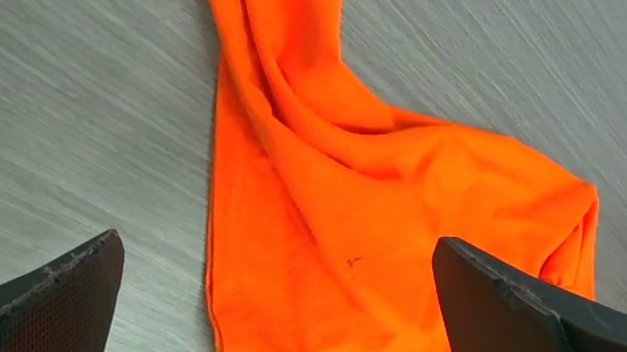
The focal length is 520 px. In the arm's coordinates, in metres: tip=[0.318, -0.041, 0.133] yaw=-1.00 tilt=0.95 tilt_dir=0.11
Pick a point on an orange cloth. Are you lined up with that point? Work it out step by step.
Orange cloth: pixel (338, 187)
Going straight down, the gripper lands at: (152, 208)
Error right in the image ≈ 0.082 m
Error up in the image ≈ 0.009 m
Image right, in the arm's axes = (cos(yaw), sin(yaw)) = (cos(-1.00), sin(-1.00)) = (0.540, -0.841)
Image up, in the arm's axes = (-sin(yaw), cos(yaw)) = (0.841, 0.540)
Move = error right × image right + error up × image up = 0.082 × (0.540, -0.841) + 0.009 × (0.841, 0.540) = (0.052, -0.064) m
Target = tip + move = (0.318, -0.041) + (0.052, -0.064) = (0.370, -0.105) m
Distance to move = √(0.052² + (-0.064)²) = 0.082 m
Lined up (within 0.02 m)? 0.082 ≥ 0.02, so no
